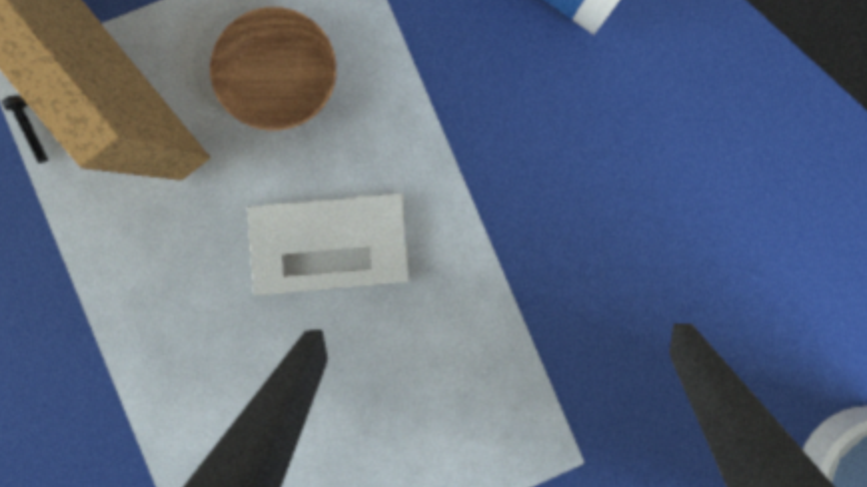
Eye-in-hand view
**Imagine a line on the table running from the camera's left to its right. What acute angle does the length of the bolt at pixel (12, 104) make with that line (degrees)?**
63°

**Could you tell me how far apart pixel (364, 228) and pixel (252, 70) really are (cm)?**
11.6 cm

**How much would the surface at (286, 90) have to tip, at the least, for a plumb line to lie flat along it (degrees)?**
90°

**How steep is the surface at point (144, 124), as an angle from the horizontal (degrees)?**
90°

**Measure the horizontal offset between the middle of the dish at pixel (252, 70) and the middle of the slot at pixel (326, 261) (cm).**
11.4 cm

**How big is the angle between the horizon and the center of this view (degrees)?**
86°

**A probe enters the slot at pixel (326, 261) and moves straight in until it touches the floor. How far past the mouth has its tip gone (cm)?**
0.8 cm

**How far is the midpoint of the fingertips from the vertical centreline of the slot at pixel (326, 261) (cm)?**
8.6 cm

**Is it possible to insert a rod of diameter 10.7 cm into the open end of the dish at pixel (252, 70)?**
no

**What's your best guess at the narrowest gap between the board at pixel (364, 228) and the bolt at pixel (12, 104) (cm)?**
12.1 cm

